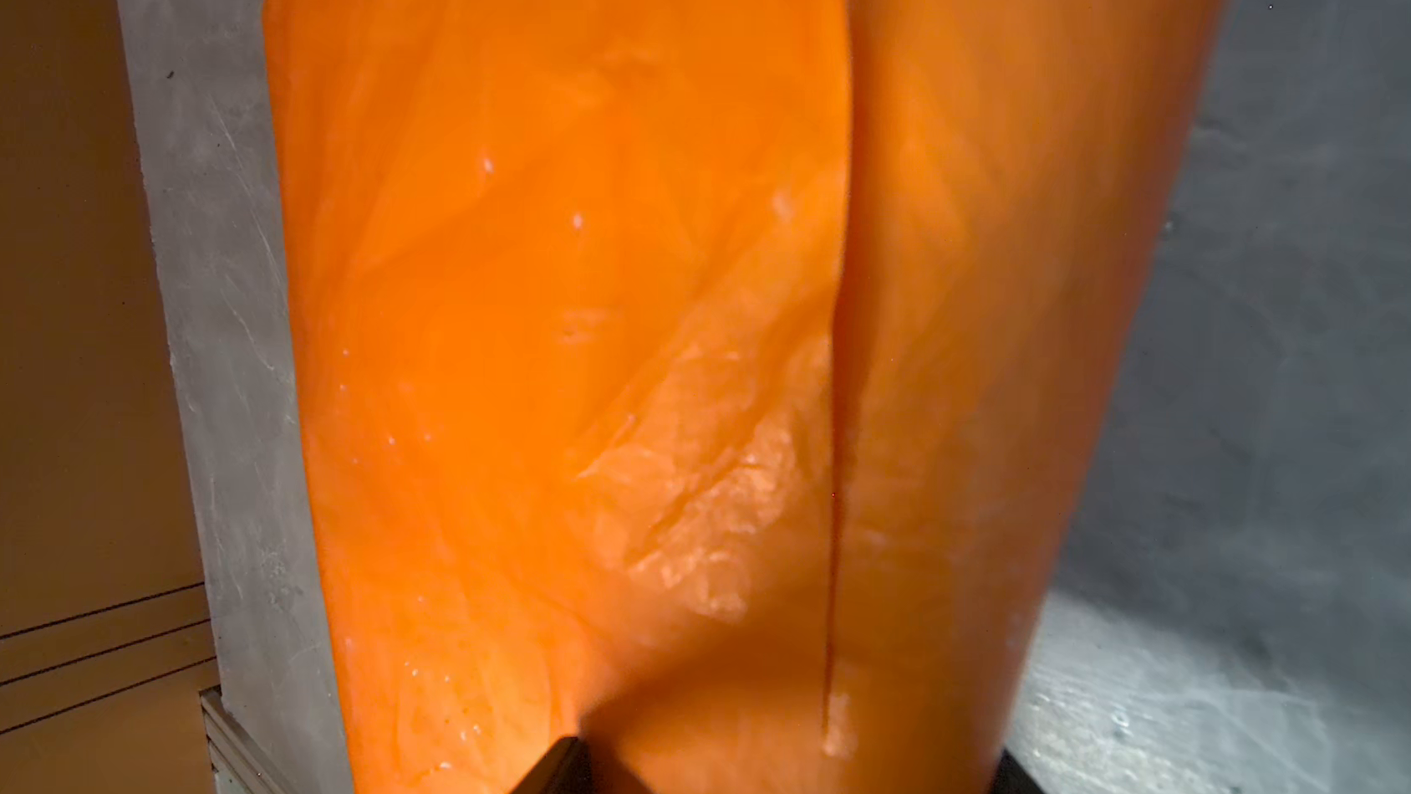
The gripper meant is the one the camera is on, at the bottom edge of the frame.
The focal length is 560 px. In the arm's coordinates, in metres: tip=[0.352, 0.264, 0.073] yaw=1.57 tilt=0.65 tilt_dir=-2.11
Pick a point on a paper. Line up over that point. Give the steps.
Paper: pixel (597, 305)
Where the gripper would land: (768, 763)
Error right in the image ≈ -0.009 m
Error up in the image ≈ 0.069 m
Image right, in the arm's axes = (cos(yaw), sin(yaw)) = (cos(1.57), sin(1.57)) = (0.001, 1.000)
Image up, in the arm's axes = (-sin(yaw), cos(yaw)) = (-1.000, 0.001)
Move = error right × image right + error up × image up = -0.009 × (0.001, 1.000) + 0.069 × (-1.000, 0.001) = (-0.069, -0.009) m
New position = tip + move = (0.352, 0.264) + (-0.069, -0.009) = (0.283, 0.255) m
Length of the move = √((-0.069)² + (-0.009)²) = 0.070 m
Lined up before moving (within 0.02 m)? 0.070 ≥ 0.02, so no
